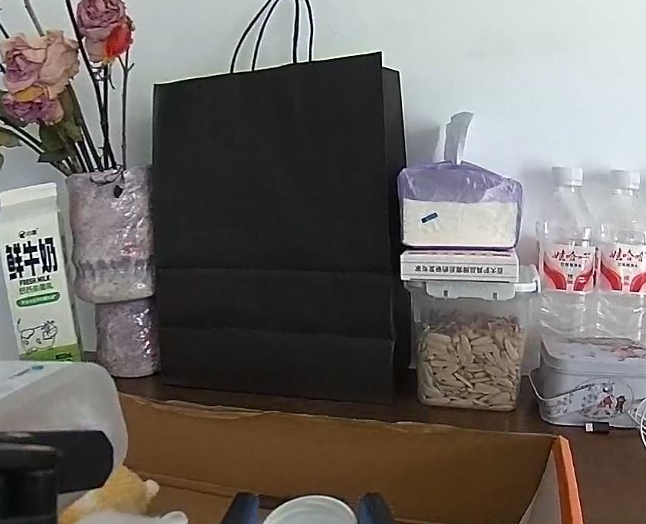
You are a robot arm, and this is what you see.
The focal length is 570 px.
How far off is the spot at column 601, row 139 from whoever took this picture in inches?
roughly 21.4 in
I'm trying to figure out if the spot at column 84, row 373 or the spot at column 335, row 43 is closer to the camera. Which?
the spot at column 84, row 373
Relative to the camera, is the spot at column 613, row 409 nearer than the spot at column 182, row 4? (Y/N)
Y
